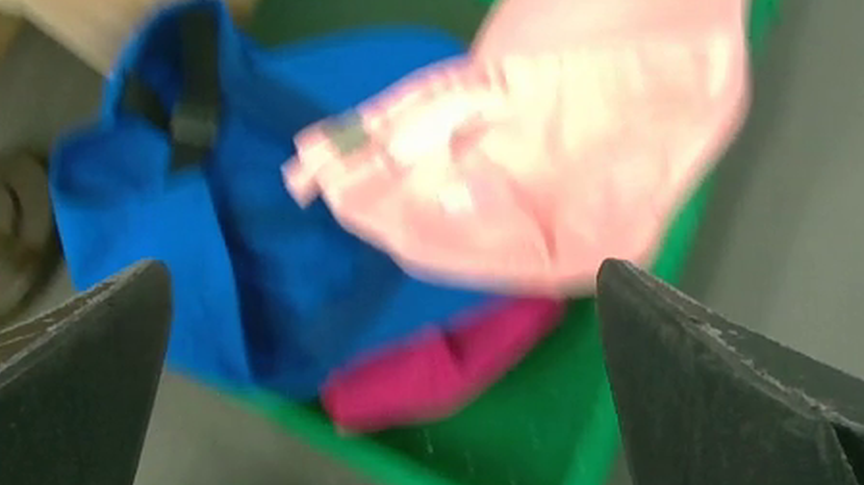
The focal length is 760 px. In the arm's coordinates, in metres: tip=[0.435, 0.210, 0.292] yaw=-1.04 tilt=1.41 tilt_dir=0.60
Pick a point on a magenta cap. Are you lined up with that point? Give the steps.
Magenta cap: at (432, 370)
Going straight down, the gripper lands at: (569, 452)
Error right in the image ≈ -0.059 m
Error up in the image ≈ 0.039 m
Image right, in the arm's axes = (cos(yaw), sin(yaw)) = (cos(-1.04), sin(-1.04)) = (0.506, -0.862)
Image up, in the arm's axes = (-sin(yaw), cos(yaw)) = (0.862, 0.506)
Move = error right × image right + error up × image up = -0.059 × (0.506, -0.862) + 0.039 × (0.862, 0.506) = (0.004, 0.071) m
New position = tip + move = (0.435, 0.210) + (0.004, 0.071) = (0.439, 0.281) m
Length of the move = √(0.004² + 0.071²) = 0.071 m
Lined up (within 0.02 m)? 0.071 ≥ 0.02, so no
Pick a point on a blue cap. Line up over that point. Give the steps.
Blue cap: at (229, 206)
Going straight down, the gripper lands at: (569, 452)
Error right in the image ≈ -0.150 m
Error up in the image ≈ 0.120 m
Image right, in the arm's axes = (cos(yaw), sin(yaw)) = (cos(-1.04), sin(-1.04)) = (0.506, -0.862)
Image up, in the arm's axes = (-sin(yaw), cos(yaw)) = (0.862, 0.506)
Move = error right × image right + error up × image up = -0.150 × (0.506, -0.862) + 0.120 × (0.862, 0.506) = (0.028, 0.190) m
New position = tip + move = (0.435, 0.210) + (0.028, 0.190) = (0.463, 0.400) m
Length of the move = √(0.028² + 0.190²) = 0.192 m
Lined up before the move (within 0.02 m)? 0.192 ≥ 0.02, so no
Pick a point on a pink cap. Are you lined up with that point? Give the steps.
Pink cap: at (576, 129)
Going straight down, the gripper lands at: (569, 452)
Error right in the image ≈ 0.019 m
Error up in the image ≈ 0.166 m
Image right, in the arm's axes = (cos(yaw), sin(yaw)) = (cos(-1.04), sin(-1.04)) = (0.506, -0.862)
Image up, in the arm's axes = (-sin(yaw), cos(yaw)) = (0.862, 0.506)
Move = error right × image right + error up × image up = 0.019 × (0.506, -0.862) + 0.166 × (0.862, 0.506) = (0.153, 0.068) m
New position = tip + move = (0.435, 0.210) + (0.153, 0.068) = (0.588, 0.278) m
Length of the move = √(0.153² + 0.068²) = 0.167 m
Lined up (within 0.02 m)? 0.167 ≥ 0.02, so no
